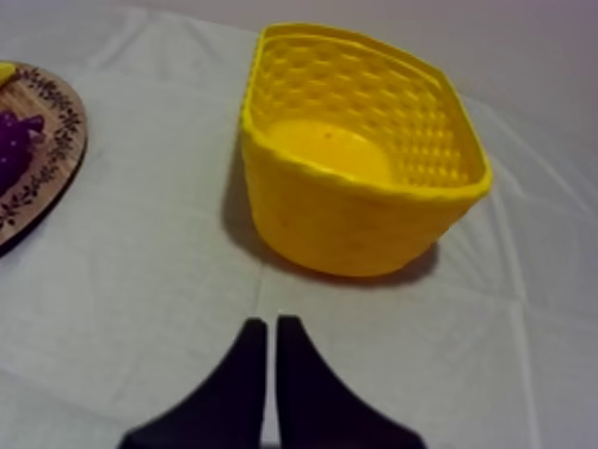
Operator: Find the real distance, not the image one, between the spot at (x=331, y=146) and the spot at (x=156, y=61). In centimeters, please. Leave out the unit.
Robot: 23
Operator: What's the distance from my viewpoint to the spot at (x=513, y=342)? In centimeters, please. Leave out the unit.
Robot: 34
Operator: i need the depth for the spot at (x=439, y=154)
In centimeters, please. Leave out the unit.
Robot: 38
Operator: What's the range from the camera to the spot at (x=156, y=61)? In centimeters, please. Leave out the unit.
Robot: 49
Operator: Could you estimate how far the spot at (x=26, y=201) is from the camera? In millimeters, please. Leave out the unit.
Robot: 305
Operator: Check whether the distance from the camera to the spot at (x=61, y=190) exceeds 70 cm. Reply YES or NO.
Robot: NO
